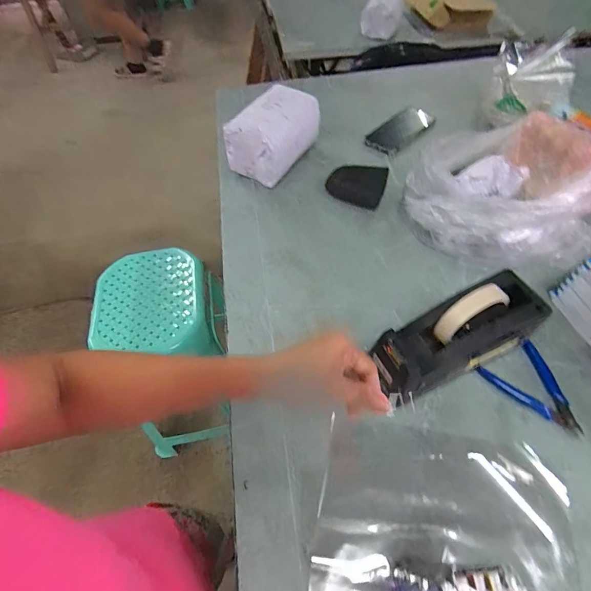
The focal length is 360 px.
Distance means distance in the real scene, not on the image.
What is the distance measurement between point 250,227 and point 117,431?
3.418 ft

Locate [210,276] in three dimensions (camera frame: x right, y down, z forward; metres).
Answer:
(-0.237, -0.053, 1.014)

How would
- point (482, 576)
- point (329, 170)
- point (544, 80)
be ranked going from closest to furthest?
point (482, 576) → point (329, 170) → point (544, 80)

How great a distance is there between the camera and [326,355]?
0.334 m

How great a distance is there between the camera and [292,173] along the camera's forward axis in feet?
2.429

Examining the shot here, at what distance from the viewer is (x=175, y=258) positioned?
978 millimetres

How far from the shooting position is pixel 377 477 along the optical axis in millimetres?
412

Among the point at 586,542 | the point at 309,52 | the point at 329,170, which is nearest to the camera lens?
the point at 586,542

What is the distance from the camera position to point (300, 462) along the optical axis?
0.424 m

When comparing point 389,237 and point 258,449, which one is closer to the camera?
point 258,449

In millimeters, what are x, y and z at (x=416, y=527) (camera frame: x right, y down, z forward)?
(127, 244, 382)

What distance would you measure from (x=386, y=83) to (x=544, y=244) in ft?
2.229

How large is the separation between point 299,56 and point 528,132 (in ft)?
4.024

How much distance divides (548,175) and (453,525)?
57.5cm

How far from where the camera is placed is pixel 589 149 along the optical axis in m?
0.563

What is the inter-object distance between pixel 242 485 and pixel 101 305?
2.187 ft

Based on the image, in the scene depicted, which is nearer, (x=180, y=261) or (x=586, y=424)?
(x=586, y=424)

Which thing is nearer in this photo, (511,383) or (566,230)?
(511,383)

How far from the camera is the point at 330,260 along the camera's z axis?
0.607m

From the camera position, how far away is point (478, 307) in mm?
398

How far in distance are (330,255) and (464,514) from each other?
0.393m

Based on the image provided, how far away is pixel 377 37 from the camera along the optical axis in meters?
1.579

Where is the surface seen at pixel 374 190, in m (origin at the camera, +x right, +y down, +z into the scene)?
(0.148, -0.197, 0.687)
